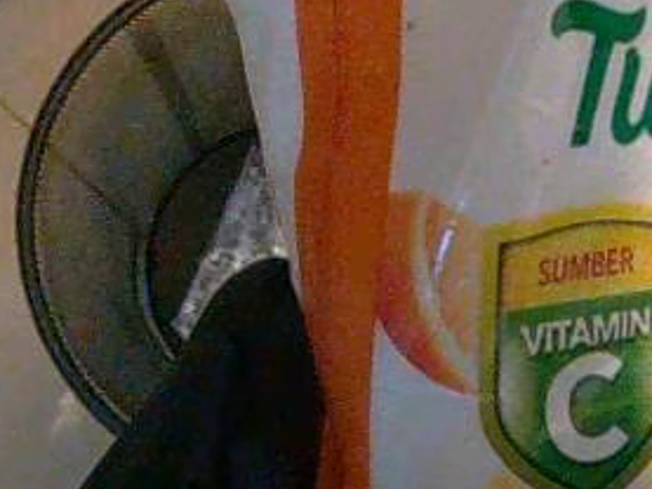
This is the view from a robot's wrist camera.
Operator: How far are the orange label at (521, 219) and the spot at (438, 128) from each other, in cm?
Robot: Roughly 0.8 centimetres in a straight line.
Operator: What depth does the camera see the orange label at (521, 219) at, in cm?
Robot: That's 6.5 centimetres.
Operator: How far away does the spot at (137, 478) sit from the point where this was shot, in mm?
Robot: 67 millimetres or so.
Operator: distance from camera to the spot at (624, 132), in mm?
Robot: I'd estimate 64 millimetres.
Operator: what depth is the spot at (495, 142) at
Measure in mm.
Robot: Roughly 64 millimetres.
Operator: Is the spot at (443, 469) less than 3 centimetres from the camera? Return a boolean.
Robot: False
